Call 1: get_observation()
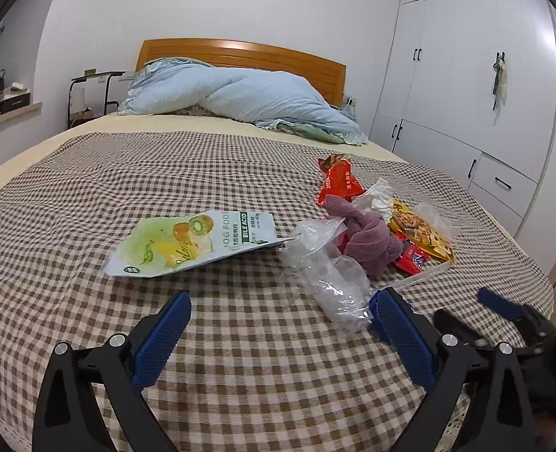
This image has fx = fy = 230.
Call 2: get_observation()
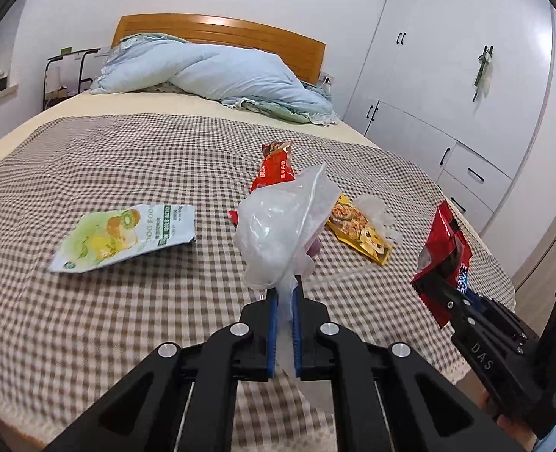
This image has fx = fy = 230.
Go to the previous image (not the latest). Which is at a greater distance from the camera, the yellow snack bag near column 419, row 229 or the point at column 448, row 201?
point at column 448, row 201
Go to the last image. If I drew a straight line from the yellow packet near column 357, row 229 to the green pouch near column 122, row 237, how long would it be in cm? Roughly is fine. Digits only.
35
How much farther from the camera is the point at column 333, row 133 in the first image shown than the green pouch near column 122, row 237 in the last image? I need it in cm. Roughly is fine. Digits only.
82
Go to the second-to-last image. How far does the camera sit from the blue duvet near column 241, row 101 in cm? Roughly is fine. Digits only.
106
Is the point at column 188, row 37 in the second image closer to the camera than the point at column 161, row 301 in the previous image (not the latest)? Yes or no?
No
